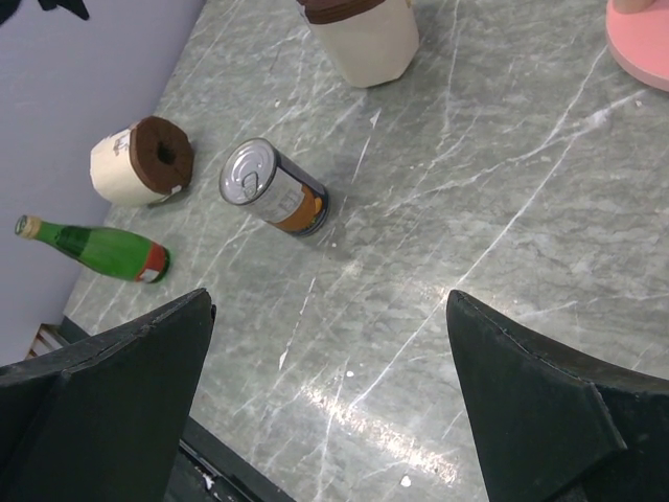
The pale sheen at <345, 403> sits 0.403 metres from the camera.
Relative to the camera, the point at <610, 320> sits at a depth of 0.313 metres.
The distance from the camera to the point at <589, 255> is 0.335 metres.
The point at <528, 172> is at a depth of 0.380 metres.
